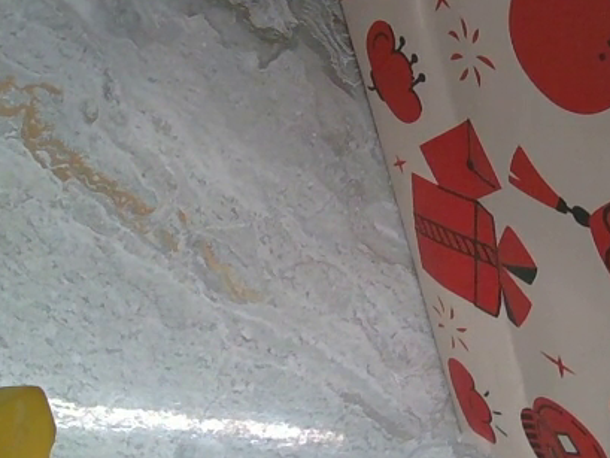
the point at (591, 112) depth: 14.6 centimeters
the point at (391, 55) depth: 21.0 centimeters
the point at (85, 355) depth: 20.8 centimeters
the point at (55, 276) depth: 20.0 centimeters
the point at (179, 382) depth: 22.3 centimeters
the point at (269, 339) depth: 23.5 centimeters
